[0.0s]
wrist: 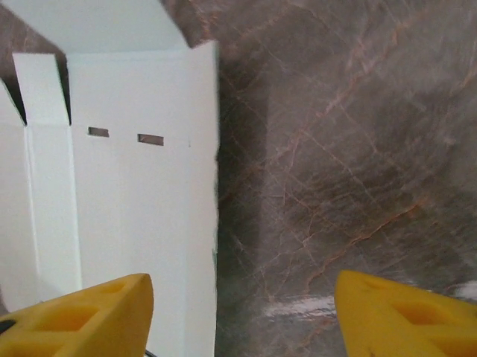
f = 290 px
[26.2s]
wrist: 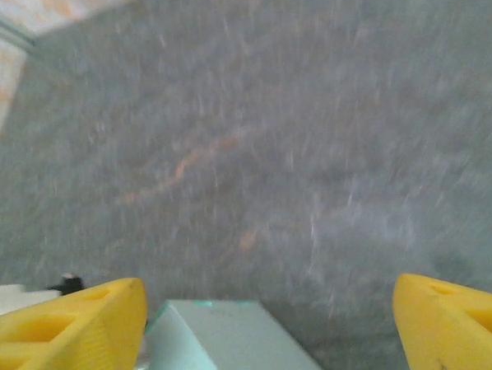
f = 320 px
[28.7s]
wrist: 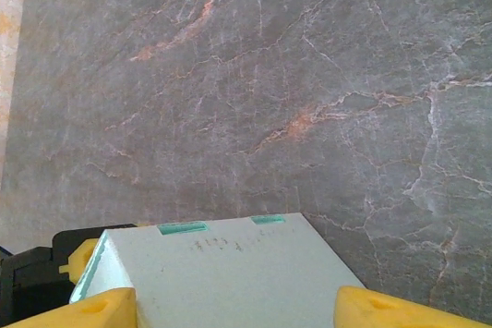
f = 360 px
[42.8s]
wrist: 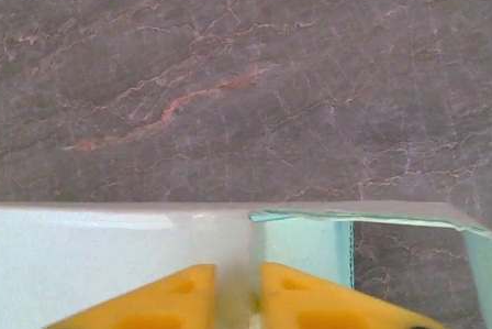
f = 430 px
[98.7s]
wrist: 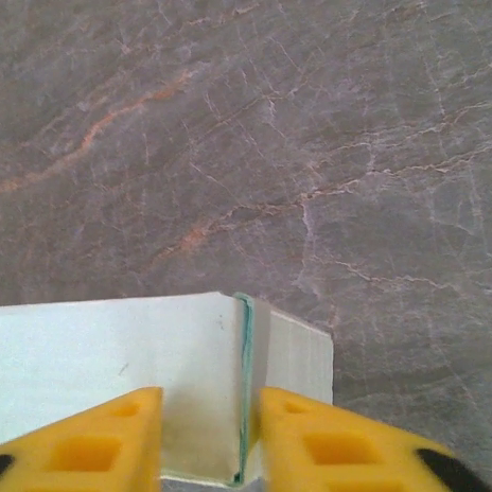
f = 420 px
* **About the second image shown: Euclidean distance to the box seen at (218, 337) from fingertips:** 94 millimeters.
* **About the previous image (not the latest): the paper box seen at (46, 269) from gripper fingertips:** 61 millimeters.
